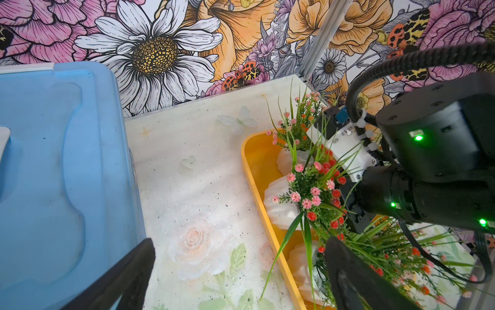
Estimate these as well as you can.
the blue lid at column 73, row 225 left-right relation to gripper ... left
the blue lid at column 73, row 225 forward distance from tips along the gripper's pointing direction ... 5.7 cm
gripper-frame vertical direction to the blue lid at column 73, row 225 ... down
